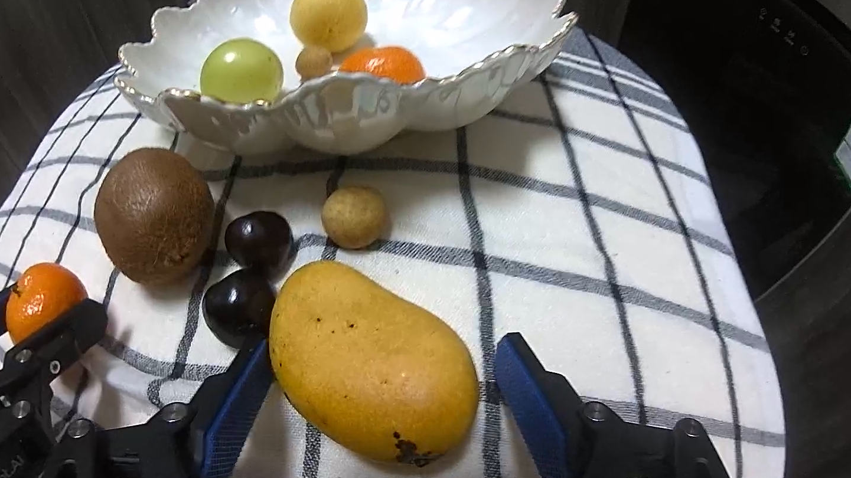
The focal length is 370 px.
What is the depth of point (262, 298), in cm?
12.1
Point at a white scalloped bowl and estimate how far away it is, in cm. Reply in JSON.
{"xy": [355, 118], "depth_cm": 12.2}
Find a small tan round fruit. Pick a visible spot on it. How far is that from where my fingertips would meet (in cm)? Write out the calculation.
Where the fingertips would meet: pixel (387, 340), depth ≈ 12.9 cm
Small tan round fruit: pixel (354, 217), depth ≈ 13.9 cm
Ahead = object depth - fingertip depth = 13.9 - 12.9 = 1.0 cm
Right of the fingertips ≈ -1.3 cm
Down from the fingertips ≈ -4.5 cm
Straight-line distance = sqrt(ahead^2 + right^2 + down^2) = sqrt(1.0^2 + (-1.3)^2 + (-4.5)^2) = 4.8 cm
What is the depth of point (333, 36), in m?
0.207
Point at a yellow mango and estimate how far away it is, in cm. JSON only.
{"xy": [373, 363], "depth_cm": 9.0}
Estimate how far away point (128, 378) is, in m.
0.118
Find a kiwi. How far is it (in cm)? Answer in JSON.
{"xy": [155, 215], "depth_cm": 11.9}
